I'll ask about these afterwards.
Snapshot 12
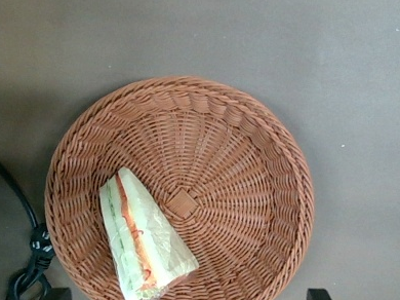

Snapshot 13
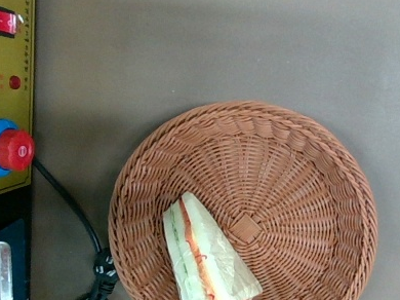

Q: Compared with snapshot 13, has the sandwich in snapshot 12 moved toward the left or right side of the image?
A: left
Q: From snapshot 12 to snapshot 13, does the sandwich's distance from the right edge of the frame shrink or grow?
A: shrink
